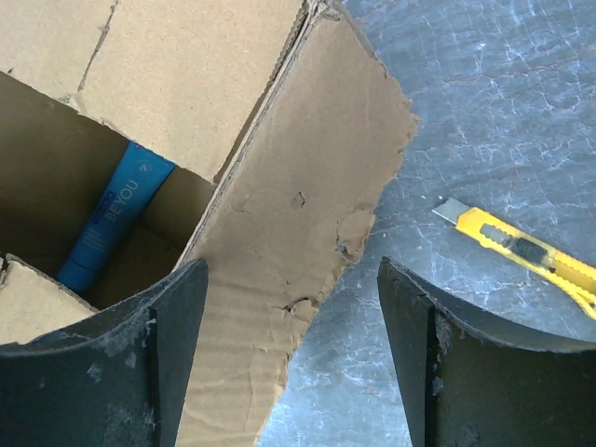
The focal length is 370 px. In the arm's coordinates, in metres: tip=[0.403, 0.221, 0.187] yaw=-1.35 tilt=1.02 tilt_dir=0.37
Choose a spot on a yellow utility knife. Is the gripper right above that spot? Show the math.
Yellow utility knife: at (563, 270)
Spot straight below the gripper: (338, 266)
Error right in the picture ≈ 0.170 m
Error up in the picture ≈ -0.005 m
Picture right, in the arm's axes = (cos(yaw), sin(yaw)) = (cos(-1.35), sin(-1.35)) = (0.219, -0.976)
Picture up, in the arm's axes = (-sin(yaw), cos(yaw)) = (0.976, 0.219)
Move = error right × picture right + error up × picture up = 0.170 × (0.219, -0.976) + (-0.005) × (0.976, 0.219) = (0.032, -0.167) m
Goal = tip + move = (0.403, 0.221) + (0.032, -0.167) = (0.435, 0.054) m
Distance to move = √(0.032² + (-0.167)²) = 0.170 m
Lined up (within 0.02 m)? 0.170 ≥ 0.02, so no
